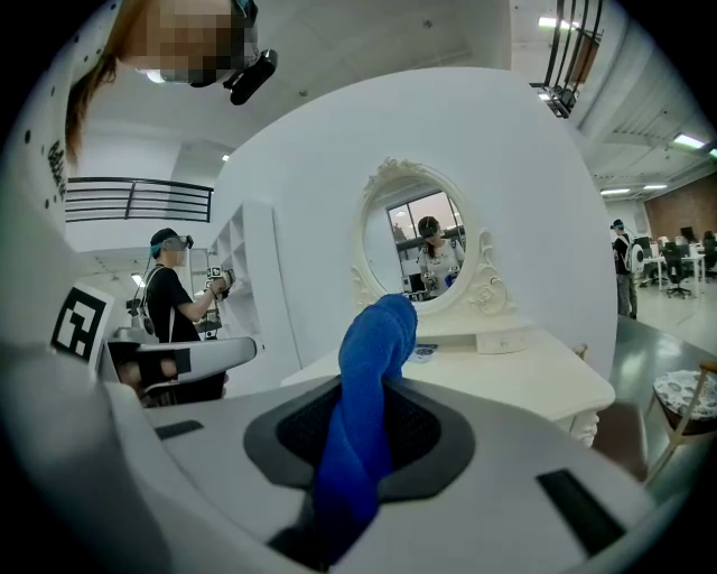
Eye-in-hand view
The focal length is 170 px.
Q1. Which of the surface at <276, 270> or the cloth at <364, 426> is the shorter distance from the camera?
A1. Out of the surface at <276, 270> and the cloth at <364, 426>, closest to the camera is the cloth at <364, 426>.

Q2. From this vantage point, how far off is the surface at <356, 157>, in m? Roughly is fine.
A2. From the lens, the surface at <356, 157> is about 0.77 metres away.

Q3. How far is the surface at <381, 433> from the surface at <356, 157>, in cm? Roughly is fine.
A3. A straight line from the surface at <381, 433> to the surface at <356, 157> would be 107 centimetres long.

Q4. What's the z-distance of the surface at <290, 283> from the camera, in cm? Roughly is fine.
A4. The surface at <290, 283> appears at a camera distance of 117 centimetres.

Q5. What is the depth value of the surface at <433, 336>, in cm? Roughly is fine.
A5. Seen from the camera, the surface at <433, 336> lies at a depth of 57 centimetres.

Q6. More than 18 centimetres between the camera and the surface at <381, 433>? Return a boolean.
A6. False

